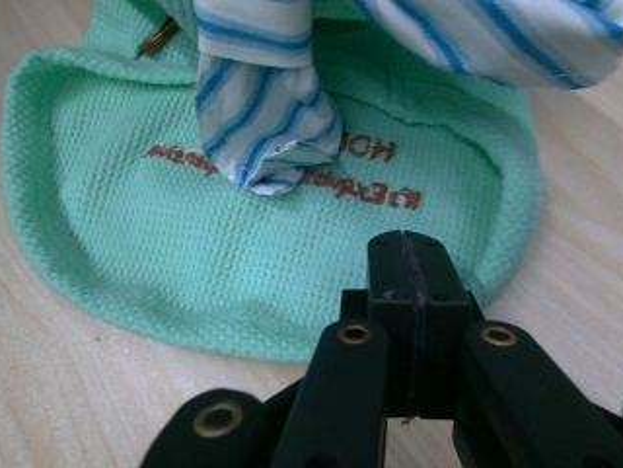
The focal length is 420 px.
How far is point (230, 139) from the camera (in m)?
0.13
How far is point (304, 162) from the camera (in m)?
0.14
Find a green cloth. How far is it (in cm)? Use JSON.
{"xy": [213, 268], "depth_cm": 13.4}
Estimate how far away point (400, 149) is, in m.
0.14
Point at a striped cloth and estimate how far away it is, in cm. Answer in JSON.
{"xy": [534, 43], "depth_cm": 8.7}
